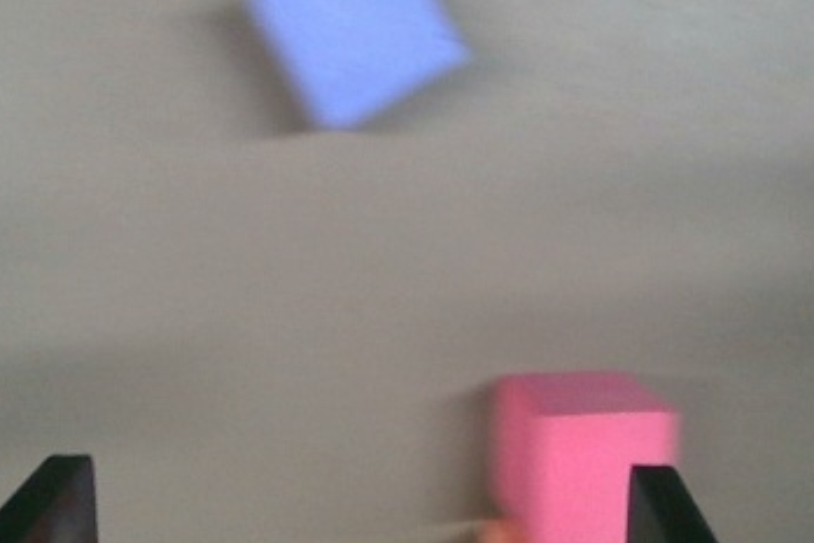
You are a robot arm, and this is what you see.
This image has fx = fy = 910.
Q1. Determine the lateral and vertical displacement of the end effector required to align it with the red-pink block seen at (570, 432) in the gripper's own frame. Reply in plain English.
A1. Aligning the claw with the red-pink block seen at (570, 432) in the end effector's frame takes 7.4 centimetres to the right and 6.9 centimetres down.

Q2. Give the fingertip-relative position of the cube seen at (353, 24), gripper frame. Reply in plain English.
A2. To get to the cube seen at (353, 24): 1.6 centimetres to the left, 10.2 centimetres up and 20.0 centimetres forward.

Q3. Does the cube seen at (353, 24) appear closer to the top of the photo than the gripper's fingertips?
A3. Yes.

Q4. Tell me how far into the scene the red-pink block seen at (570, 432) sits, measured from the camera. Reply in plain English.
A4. Close to 38.3 centimetres.

